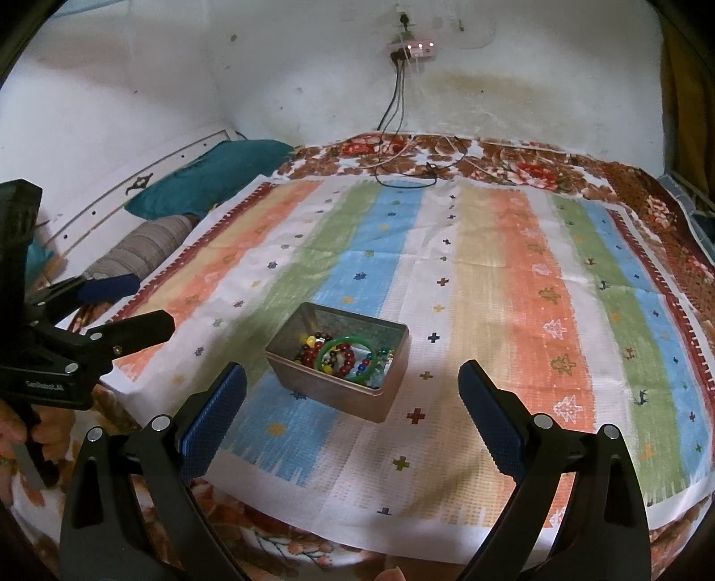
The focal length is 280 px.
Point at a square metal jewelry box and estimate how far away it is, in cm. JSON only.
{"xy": [371, 404], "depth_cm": 25.3}
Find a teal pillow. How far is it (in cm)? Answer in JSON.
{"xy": [227, 168], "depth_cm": 87.3}
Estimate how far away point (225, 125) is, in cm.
111.7
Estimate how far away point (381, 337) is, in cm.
32.4
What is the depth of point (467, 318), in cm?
36.7
